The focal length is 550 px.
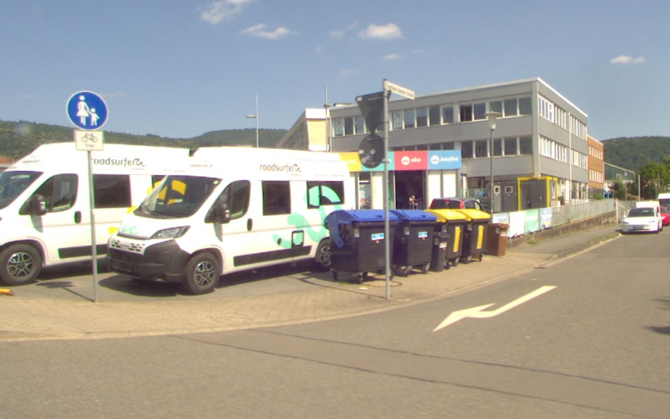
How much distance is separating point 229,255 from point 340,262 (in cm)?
232

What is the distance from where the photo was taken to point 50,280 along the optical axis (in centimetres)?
1082

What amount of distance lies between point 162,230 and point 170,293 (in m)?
1.14

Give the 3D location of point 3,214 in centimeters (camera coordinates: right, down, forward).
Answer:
(-585, 8, 1005)

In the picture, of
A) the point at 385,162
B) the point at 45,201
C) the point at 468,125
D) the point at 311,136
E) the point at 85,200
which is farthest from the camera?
the point at 311,136

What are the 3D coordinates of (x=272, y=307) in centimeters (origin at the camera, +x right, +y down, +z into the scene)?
(-98, 150, 881)

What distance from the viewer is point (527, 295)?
9.88 m

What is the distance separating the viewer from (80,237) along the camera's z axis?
36.2 ft

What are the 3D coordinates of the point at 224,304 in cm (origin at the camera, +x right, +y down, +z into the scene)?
(-180, 149, 907)

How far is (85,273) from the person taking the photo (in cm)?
1176

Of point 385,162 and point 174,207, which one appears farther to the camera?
point 174,207

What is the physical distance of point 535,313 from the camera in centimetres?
803

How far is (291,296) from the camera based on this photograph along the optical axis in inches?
392

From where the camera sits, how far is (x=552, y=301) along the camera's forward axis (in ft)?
29.7

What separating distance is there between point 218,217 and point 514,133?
138 feet

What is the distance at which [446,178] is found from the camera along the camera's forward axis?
3941cm

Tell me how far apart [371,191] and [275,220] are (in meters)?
28.9

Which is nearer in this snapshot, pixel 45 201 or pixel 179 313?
pixel 179 313

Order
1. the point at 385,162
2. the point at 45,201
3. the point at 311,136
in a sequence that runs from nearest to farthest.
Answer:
the point at 385,162, the point at 45,201, the point at 311,136

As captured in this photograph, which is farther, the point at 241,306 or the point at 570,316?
the point at 241,306

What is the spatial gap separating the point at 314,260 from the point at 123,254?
4089mm

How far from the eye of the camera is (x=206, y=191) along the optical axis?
12196mm

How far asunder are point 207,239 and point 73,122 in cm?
280
